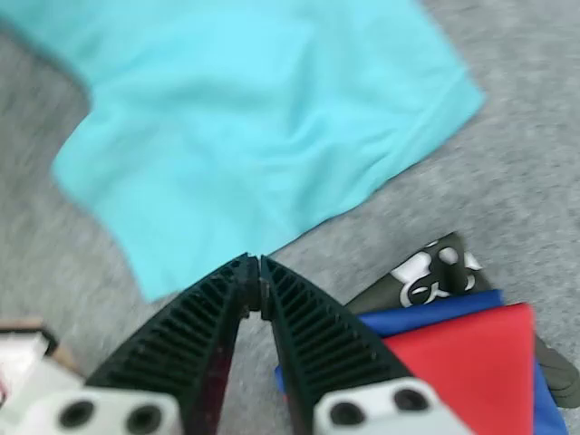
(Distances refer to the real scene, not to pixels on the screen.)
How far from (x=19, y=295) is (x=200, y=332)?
0.694 feet

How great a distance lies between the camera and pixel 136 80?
219 mm

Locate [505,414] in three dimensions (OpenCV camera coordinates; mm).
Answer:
(133, 122, 249)

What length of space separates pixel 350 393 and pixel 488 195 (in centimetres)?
22.6

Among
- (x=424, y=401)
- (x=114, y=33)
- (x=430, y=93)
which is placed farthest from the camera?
(x=430, y=93)

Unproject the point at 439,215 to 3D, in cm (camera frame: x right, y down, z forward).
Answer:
(9.9, 0.2, 26.6)

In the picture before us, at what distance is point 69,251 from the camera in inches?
9.75

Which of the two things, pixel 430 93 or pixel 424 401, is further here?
pixel 430 93

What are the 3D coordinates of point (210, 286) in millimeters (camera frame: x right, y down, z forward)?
(-21, 21, 115)

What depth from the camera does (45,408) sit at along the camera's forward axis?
0.236 ft

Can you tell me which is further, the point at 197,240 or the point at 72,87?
the point at 197,240

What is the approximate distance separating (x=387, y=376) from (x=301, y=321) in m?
0.026

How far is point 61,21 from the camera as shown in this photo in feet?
0.680

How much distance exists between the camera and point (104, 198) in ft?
0.784

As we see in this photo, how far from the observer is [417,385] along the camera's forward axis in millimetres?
79

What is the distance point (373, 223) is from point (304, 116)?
81 millimetres

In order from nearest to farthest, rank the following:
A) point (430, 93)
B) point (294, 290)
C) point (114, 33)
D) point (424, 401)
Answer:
1. point (424, 401)
2. point (294, 290)
3. point (114, 33)
4. point (430, 93)

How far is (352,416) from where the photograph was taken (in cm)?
7.6

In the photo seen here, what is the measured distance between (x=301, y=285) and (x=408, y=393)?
0.046m

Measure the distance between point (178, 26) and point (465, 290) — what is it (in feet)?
0.758

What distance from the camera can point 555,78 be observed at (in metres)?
0.244

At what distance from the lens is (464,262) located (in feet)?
0.861
